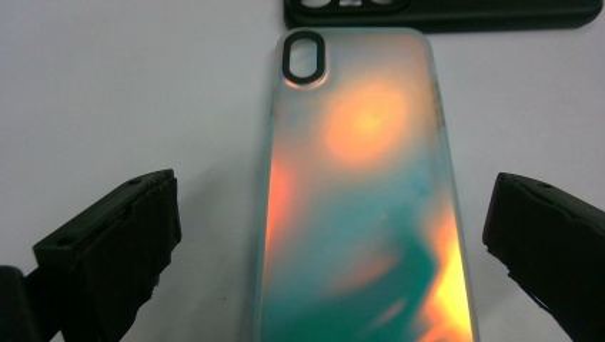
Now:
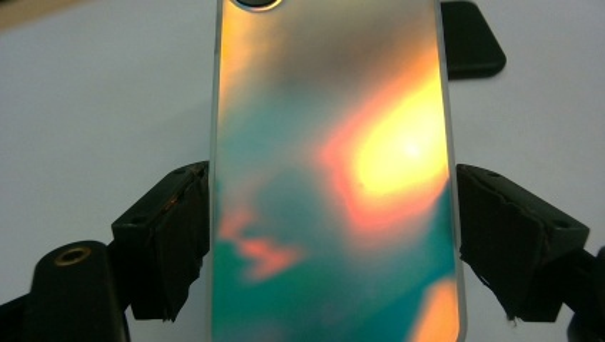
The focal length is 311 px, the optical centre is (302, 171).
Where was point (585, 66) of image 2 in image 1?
out of view
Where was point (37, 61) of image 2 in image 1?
out of view
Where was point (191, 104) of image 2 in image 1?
[187, 34]
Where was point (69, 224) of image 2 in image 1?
[24, 196]
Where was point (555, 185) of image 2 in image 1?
out of view
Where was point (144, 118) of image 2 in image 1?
[123, 51]
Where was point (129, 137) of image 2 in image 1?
[102, 76]
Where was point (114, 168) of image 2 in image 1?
[84, 120]
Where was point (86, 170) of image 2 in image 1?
[44, 120]
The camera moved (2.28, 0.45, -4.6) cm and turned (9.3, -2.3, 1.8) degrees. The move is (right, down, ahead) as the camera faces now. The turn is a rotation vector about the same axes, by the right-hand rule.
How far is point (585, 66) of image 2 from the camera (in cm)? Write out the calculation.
In image 1: out of view, so can't triangulate
Estimated depth: about 21.5 cm
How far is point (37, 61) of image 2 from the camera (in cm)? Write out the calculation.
In image 1: out of view, so can't triangulate
Estimated depth: about 25.2 cm
